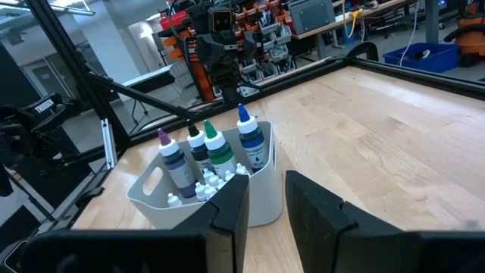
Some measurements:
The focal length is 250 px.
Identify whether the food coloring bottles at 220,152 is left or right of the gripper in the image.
Relative to the end effector, the food coloring bottles at 220,152 falls on the left.

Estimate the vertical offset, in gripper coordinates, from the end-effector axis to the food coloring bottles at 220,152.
The up/down offset of the food coloring bottles at 220,152 from the tool axis, in the gripper frame, is 7.8 cm down.

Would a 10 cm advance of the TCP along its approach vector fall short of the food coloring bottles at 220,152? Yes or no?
yes

